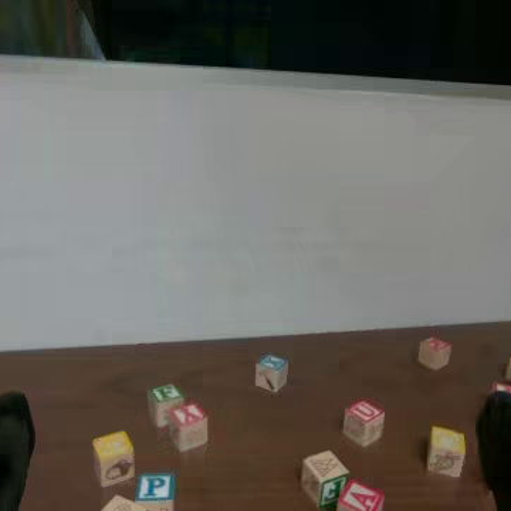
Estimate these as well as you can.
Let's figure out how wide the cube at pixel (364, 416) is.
My estimate is 4.1cm.

